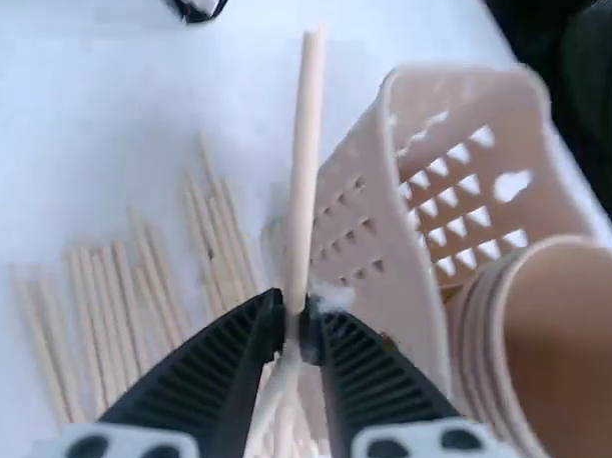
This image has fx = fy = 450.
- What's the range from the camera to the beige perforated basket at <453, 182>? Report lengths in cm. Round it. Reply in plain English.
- The distance between the lens and the beige perforated basket at <453, 182> is 23 cm.
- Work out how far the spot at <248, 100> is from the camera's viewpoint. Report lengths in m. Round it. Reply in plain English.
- Relative to the camera, the spot at <248, 100> sits at a depth of 0.32 m.
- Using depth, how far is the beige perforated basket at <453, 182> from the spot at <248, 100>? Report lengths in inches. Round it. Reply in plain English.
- The beige perforated basket at <453, 182> and the spot at <248, 100> sit about 6 in from each other.
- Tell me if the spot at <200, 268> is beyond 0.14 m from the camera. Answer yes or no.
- yes
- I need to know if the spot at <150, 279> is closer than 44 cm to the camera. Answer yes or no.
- yes
